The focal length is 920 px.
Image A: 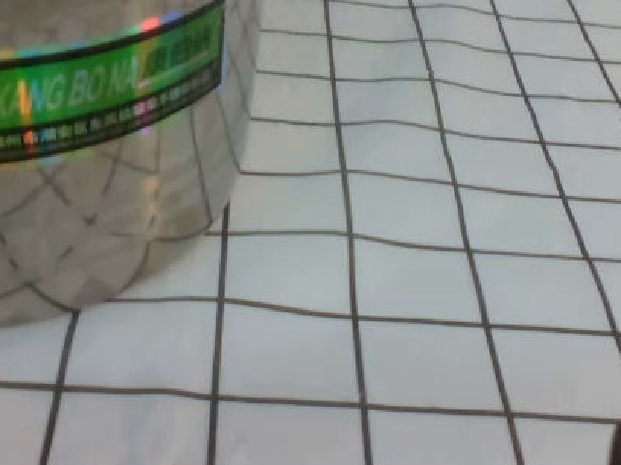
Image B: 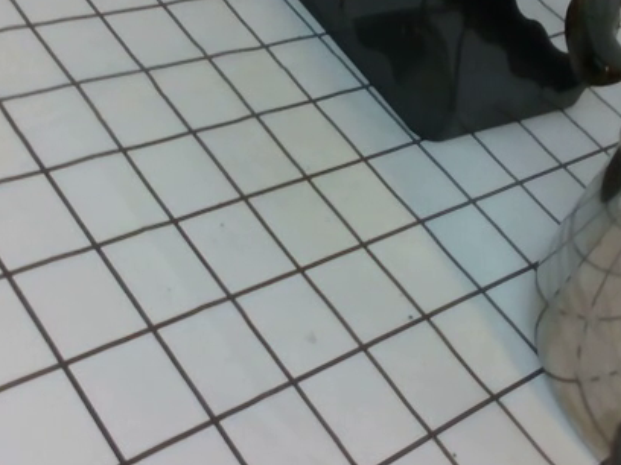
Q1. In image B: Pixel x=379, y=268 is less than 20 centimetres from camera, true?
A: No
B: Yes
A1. A

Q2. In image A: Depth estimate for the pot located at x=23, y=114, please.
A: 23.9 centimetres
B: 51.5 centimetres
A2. A

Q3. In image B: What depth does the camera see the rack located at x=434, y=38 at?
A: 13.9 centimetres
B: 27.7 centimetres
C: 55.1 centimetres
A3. C

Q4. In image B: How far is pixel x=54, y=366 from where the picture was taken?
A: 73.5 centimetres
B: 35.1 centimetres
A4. B

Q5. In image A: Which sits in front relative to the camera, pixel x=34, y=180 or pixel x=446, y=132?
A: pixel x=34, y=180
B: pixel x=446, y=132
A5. A

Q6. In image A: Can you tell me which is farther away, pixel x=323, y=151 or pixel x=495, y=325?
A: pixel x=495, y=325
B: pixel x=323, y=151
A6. B

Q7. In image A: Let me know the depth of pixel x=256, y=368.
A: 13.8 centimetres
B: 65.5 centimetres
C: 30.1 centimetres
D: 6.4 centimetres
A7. C

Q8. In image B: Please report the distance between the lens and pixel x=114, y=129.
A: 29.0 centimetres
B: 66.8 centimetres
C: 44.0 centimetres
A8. C

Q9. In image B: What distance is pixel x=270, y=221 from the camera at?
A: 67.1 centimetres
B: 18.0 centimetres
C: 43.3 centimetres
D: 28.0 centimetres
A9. C

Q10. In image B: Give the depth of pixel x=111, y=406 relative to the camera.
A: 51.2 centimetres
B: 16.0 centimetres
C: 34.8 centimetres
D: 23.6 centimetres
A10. C

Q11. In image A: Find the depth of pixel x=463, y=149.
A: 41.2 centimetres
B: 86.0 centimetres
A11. A

